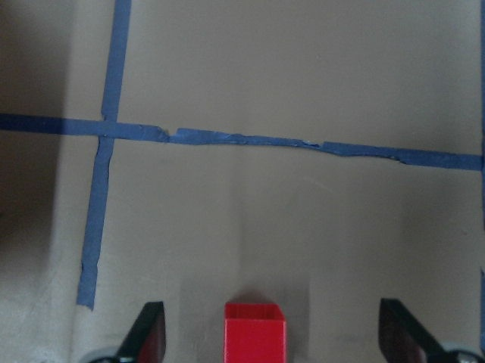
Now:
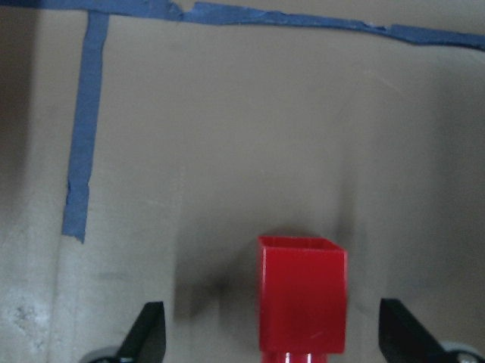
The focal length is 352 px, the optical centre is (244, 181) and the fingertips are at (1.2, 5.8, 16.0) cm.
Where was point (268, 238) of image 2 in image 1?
[233, 305]
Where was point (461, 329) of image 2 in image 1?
out of view
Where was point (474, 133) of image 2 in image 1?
[388, 221]
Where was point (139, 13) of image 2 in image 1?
[137, 137]
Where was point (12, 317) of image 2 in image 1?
out of view
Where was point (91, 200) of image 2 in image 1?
[99, 277]
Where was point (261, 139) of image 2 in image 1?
[227, 228]
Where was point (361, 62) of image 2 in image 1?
[301, 170]
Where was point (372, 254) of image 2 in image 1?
[313, 315]
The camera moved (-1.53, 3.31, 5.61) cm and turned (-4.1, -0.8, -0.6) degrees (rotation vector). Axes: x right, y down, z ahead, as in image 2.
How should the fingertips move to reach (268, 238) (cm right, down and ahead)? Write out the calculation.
Same point in image 1: (233, 305)
Lens distortion: small
With the camera's turn undone = (233, 305) rotated by (4.1, 0.8, 0.6) degrees = (237, 277)
Parallax in y = 277 − 238 = 39 px
Pixels from centre = 277 − 181 = 96 px
Depth = (focal length × move down − pixels from centre × move ahead) ÷ parallax = (352 × 3.31 − 96 × 5.61) ÷ 39 = (1165.12 − 538.56) ÷ 39 = 626.56 ÷ 39 = 16.1 cm
Right of the camera = (x − centre x) × depth ÷ focal length = (268 − 244) × 16.1 ÷ 352 = 1.1 cm
Down from the camera = (y − centre y) × depth ÷ focal length = (238 − 181) × 16.1 ÷ 352 = 2.6 cm
Offset = (right, down, depth) − fingertips = (1.1, 2.6, 16.1) − (1.2, 5.8, 16.0) = (-0.1, -3.2, 0.1) cm
Between the fingers? no
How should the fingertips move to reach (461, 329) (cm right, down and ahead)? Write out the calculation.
Same point in image 1: out of view, so can't triangulate
Depth ≈ 16.2 cm
Right of the camera = (x − centre x) × depth ÷ focal length = (461 − 244) × 16.2 ÷ 352 = 10.0 cm
Down from the camera = (y − centre y) × depth ÷ focal length = (329 − 181) × 16.2 ÷ 352 = 6.8 cm
Offset = (right, down, depth) − fingertips = (10.0, 6.8, 16.2) − (1.2, 5.8, 16.0) = (8.8, 1.0, 0.2) cm
Between the fingers? no
